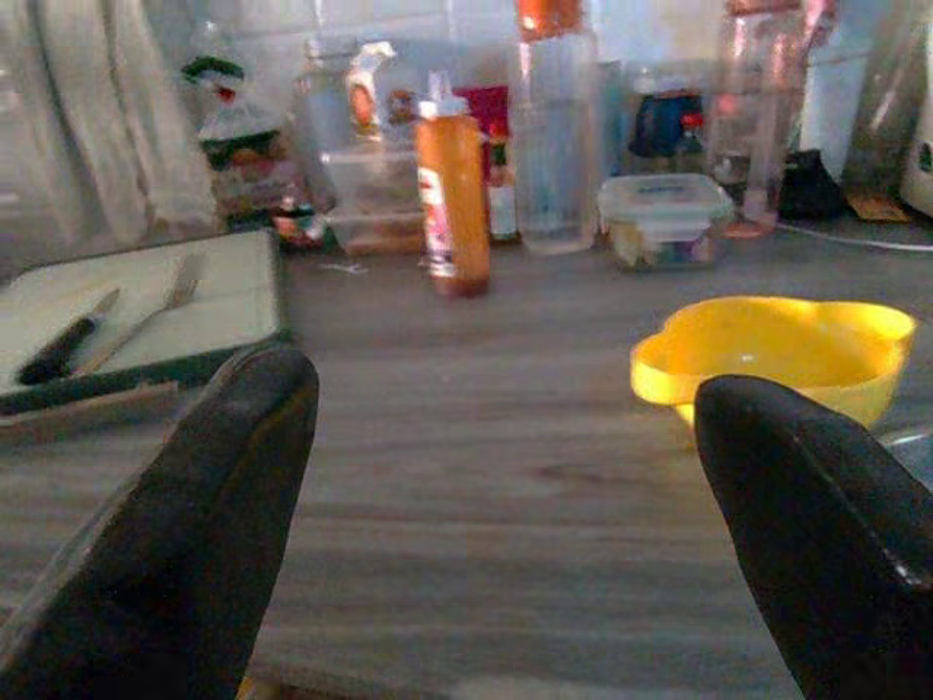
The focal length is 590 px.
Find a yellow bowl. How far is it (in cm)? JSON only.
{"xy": [774, 350], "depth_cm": 31.6}
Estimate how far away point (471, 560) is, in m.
0.25
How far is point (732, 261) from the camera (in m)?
0.52
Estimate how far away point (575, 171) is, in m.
0.59
